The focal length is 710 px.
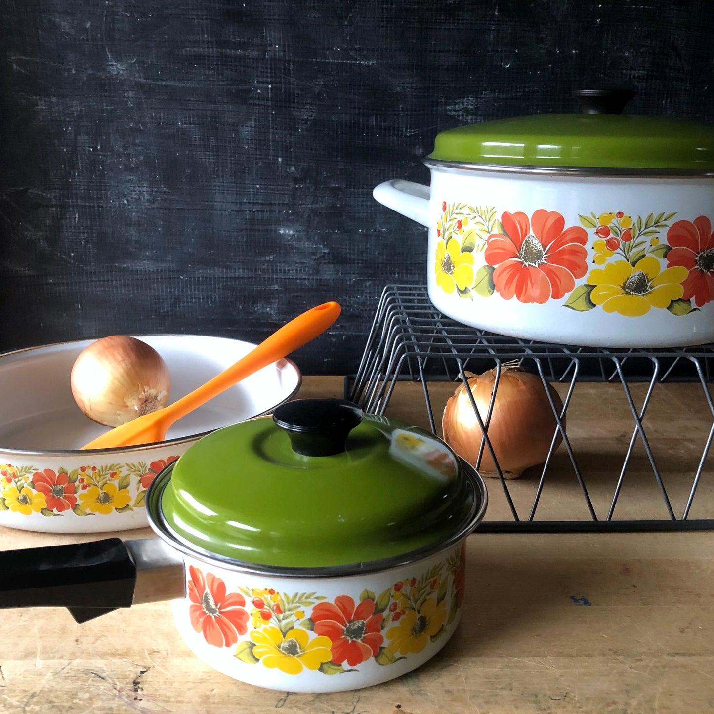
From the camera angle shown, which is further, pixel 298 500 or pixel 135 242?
pixel 135 242

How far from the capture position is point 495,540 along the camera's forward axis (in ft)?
1.63

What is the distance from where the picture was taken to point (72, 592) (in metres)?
0.32

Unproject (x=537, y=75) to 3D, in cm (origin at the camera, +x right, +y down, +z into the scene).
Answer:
(19, -30, 75)

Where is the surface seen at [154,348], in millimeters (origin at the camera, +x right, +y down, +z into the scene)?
(-207, -9, 729)

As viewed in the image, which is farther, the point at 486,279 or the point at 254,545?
the point at 486,279

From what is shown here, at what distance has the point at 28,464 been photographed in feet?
1.54

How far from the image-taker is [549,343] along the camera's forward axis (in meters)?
0.50

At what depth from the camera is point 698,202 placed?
1.47 ft

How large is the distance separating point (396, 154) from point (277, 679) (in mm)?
578

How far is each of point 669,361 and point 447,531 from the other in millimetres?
598

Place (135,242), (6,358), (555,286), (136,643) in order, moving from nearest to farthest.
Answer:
(136,643) → (555,286) → (6,358) → (135,242)

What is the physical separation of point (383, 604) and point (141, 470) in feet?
0.74

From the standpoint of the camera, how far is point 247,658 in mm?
343

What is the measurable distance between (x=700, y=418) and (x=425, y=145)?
1.31ft

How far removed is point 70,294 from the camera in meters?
0.81

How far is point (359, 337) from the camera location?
2.78 feet

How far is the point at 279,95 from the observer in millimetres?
758

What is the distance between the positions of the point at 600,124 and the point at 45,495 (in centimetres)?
44

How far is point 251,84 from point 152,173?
143mm

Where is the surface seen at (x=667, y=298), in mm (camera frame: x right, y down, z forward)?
(202, -38, 464)

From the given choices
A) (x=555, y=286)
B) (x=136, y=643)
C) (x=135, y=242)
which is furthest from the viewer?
(x=135, y=242)

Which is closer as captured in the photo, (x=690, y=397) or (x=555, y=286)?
(x=555, y=286)
